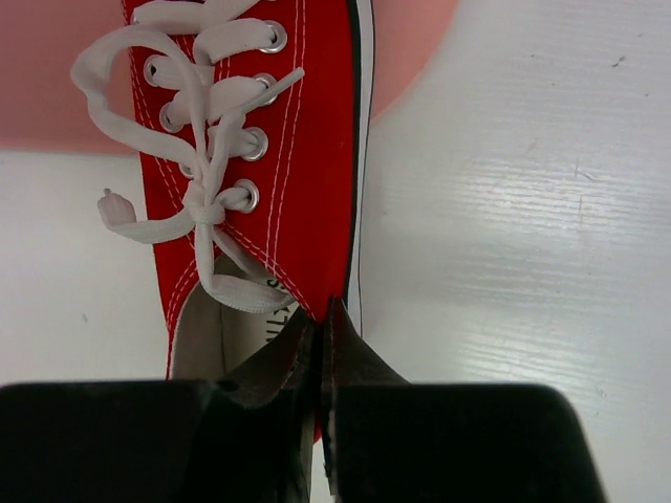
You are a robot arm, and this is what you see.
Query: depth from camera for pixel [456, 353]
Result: 21.2 cm
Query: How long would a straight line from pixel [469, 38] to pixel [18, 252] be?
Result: 27.4 cm
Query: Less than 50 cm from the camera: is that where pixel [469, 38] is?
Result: Yes
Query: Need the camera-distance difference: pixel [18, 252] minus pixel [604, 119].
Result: 5.7 cm
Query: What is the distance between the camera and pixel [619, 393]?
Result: 20.2 cm
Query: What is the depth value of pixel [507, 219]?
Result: 19.9 cm
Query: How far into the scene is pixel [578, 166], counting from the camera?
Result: 19.0 cm
